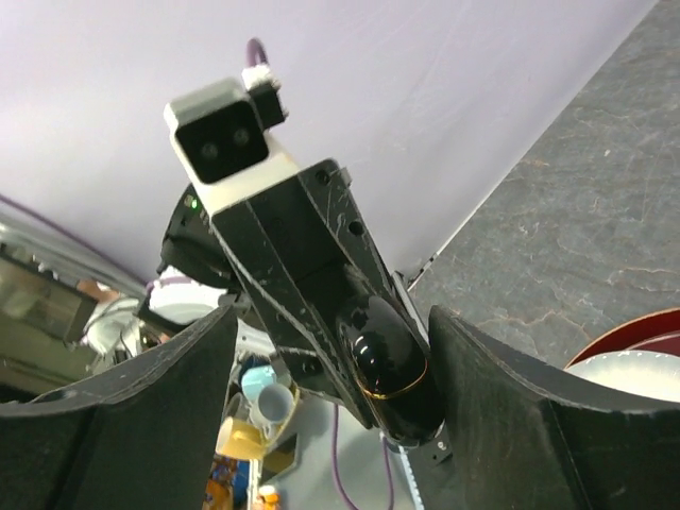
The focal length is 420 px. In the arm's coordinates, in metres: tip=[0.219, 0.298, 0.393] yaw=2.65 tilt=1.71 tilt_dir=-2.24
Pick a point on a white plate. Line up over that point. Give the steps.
White plate: pixel (639, 372)
Spot straight below the gripper: (337, 316)
Gap right in the picture ≈ 0.010 m
Gap up in the picture ≈ 0.124 m, ignoring height (the point only appears below the landing spot because of the viewpoint)
Picture right, in the arm's axes = (cos(yaw), sin(yaw)) = (cos(2.65), sin(2.65)) = (-0.882, 0.472)
Picture up, in the arm's axes = (-sin(yaw), cos(yaw)) = (-0.472, -0.882)
Move = gap right * picture right + gap up * picture up = 0.010 * (-0.882, 0.472) + 0.124 * (-0.472, -0.882) = (-0.067, -0.105) m
Goal = tip + move = (0.219, 0.298) + (-0.067, -0.105) = (0.152, 0.193) m
Length of the move = sqrt((-0.067)^2 + (-0.105)^2) = 0.125 m
Already lined up (within 0.02 m)? 0.125 >= 0.02, so no
